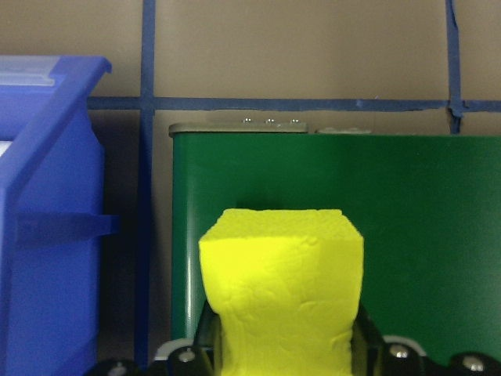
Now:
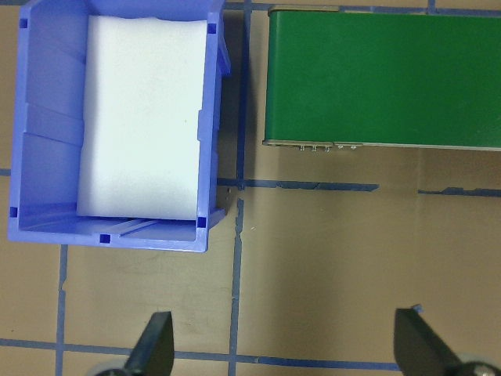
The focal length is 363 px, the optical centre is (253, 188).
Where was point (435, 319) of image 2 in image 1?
out of view
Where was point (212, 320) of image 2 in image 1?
out of view
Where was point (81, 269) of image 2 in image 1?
out of view
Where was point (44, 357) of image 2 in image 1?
out of view
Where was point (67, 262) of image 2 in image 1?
out of view
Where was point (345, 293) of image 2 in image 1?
out of view
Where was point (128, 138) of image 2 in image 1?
out of view
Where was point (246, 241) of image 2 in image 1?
out of view
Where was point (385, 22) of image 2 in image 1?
[398, 152]
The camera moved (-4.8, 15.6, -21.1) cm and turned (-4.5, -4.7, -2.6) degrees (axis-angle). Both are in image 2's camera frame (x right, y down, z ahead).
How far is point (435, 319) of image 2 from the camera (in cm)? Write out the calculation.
Match in image 1: out of view, so can't triangulate
Depth by eye ~ 47.9 cm
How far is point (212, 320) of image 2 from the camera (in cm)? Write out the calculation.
Match in image 1: out of view, so can't triangulate
Depth by eye ~ 49.5 cm
